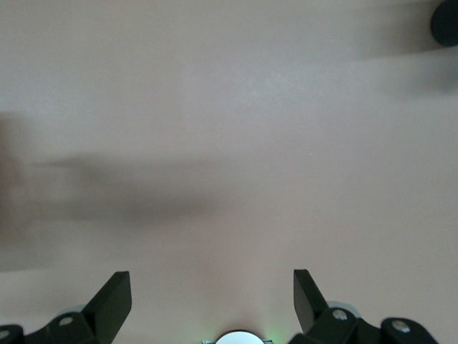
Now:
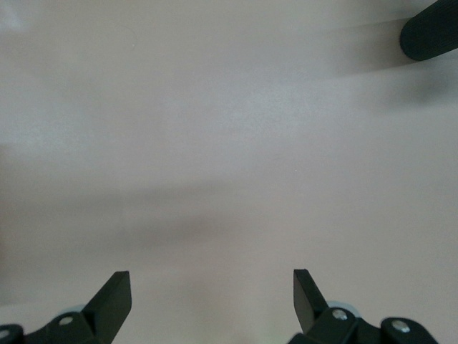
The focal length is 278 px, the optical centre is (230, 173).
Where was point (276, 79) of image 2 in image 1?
[298, 58]
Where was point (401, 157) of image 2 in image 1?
[418, 145]
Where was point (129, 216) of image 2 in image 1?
[142, 190]
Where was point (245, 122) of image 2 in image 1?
[264, 101]
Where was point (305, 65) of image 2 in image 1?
[329, 45]
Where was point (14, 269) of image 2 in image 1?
[27, 237]
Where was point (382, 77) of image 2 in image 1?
[407, 62]
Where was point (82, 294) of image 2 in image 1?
[93, 264]
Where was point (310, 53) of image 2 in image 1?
[335, 32]
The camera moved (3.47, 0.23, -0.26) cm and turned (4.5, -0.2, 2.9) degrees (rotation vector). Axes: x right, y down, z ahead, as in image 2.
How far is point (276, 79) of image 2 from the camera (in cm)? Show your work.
Match in image 1: (298, 58)
Lens distortion: small
Corrected for the turn = (298, 58) rotated by (-4.5, 0.2, -2.9) degrees = (292, 80)
Parallax in x = 292 − 276 = 16 px
Pixels from centre = 292 − 230 = 62 px
Depth = (focal length × move right − pixels from centre × move ahead) / parallax = (278 × 3.47 − 62 × (-0.26)) / 16 = (964.66 − (-16.12)) / 16 = 980.78 / 16 = 61.3 cm
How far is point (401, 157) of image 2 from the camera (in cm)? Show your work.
Match in image 1: (418, 145)
Lens distortion: small
Corrected for the turn = (418, 145) rotated by (-4.5, 0.2, -2.9) degrees = (417, 157)
Parallax in x = 417 − 401 = 16 px
Pixels from centre = 417 − 230 = 187 px
Depth = (focal length × move right − pixels from centre × move ahead) / parallax = (278 × 3.47 − 187 × (-0.26)) / 16 = (964.66 − (-48.62)) / 16 = 1013.28 / 16 = 63.3 cm
